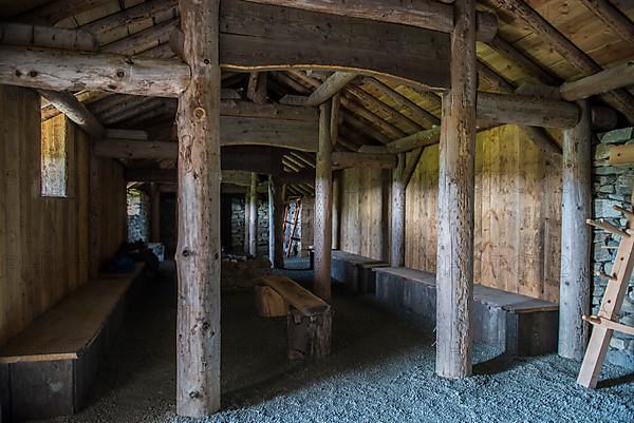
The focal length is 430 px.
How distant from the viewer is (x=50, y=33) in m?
2.92

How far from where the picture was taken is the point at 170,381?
11.9 ft

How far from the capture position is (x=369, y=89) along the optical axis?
614cm

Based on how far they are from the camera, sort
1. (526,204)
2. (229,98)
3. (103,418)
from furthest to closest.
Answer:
(229,98)
(526,204)
(103,418)

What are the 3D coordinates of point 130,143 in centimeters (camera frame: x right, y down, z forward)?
(-285, -103, 653)

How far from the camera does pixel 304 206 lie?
1409 centimetres

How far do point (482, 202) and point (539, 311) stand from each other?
1818 mm

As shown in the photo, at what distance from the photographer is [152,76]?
9.74 feet

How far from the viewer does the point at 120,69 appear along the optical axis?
2.92 m

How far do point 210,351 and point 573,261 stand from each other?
11.6ft

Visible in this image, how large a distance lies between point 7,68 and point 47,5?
65cm

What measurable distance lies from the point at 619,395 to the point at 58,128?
20.4 ft

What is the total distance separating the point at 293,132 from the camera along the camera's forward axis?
638cm

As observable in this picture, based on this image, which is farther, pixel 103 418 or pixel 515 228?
pixel 515 228

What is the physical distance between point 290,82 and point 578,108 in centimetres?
394

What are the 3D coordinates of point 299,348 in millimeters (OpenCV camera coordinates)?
(-173, 1365, 4250)

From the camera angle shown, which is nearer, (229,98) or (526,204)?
(526,204)

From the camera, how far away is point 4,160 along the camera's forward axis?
10.9 ft

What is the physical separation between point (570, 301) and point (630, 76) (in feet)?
7.03

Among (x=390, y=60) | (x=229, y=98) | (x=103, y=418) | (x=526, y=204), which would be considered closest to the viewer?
(x=103, y=418)

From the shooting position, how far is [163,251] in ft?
39.5

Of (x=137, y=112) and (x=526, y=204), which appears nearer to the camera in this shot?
(x=526, y=204)

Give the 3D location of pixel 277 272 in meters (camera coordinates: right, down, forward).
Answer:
(-0.90, 1.40, 9.76)
